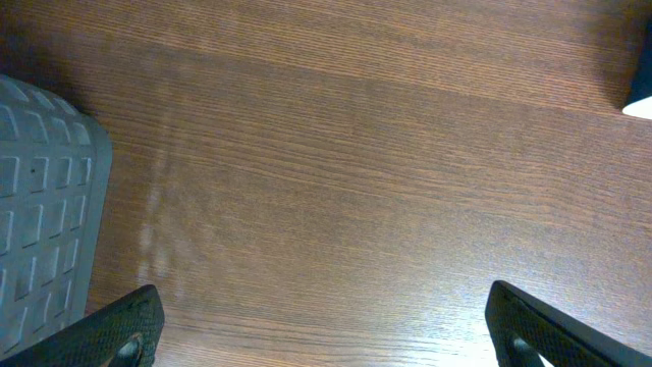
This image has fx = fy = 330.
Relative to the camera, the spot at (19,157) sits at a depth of 20.0 cm.
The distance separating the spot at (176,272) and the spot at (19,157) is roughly 16.3 cm.
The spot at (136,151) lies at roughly 31.2 cm from the camera.
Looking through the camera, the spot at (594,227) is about 30.9 cm away.
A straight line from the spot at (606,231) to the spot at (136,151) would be 45.2 cm long.
